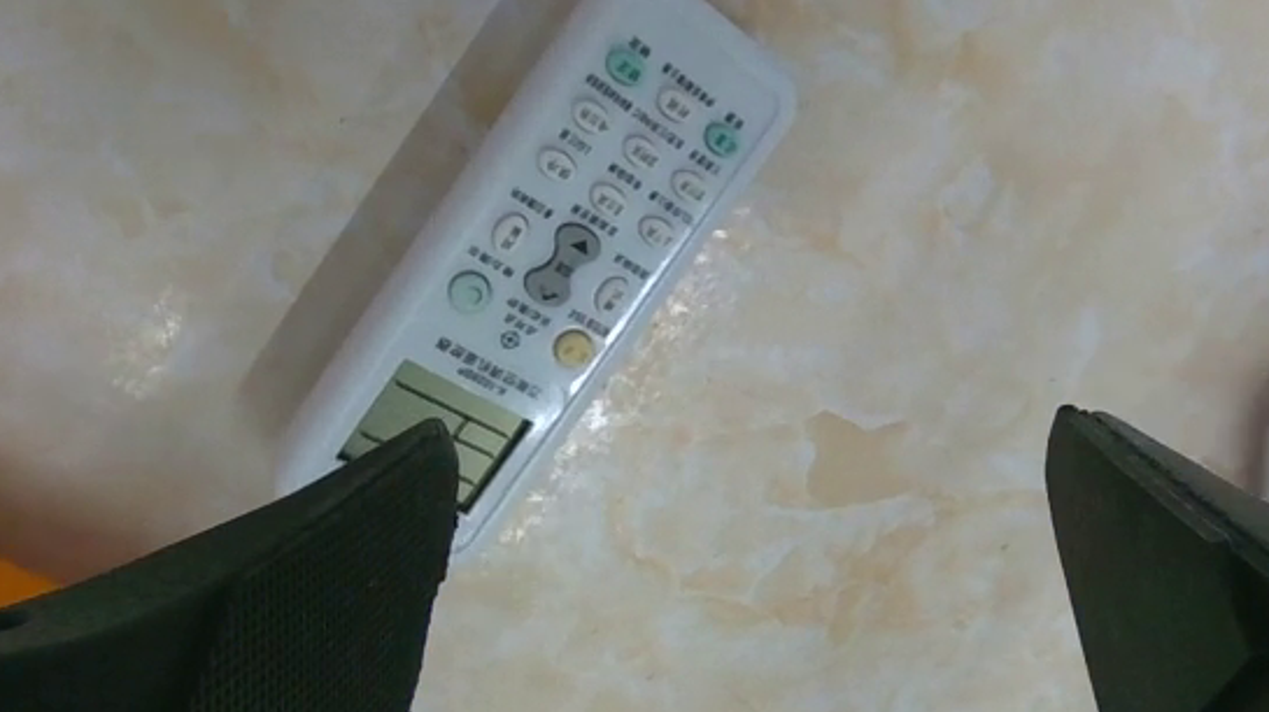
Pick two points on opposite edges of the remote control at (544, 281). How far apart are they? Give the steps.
Real span ≈ 4.8 cm
Endpoints: (440, 207), (630, 343)
Span in pixels = √((630 - 440)² + (343 - 207)²) = 234 px
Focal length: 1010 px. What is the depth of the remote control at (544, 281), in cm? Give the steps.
Depth = focal length × real span / span in pixels = 1010 × 4.8 / 234 = 20.7 cm
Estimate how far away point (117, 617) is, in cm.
7.4
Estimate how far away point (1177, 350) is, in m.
0.311
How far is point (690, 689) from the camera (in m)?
0.285
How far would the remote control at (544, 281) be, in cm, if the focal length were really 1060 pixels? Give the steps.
Depth = focal length × real span / span in pixels = 1060 × 4.8 / 234 = 21.7 cm
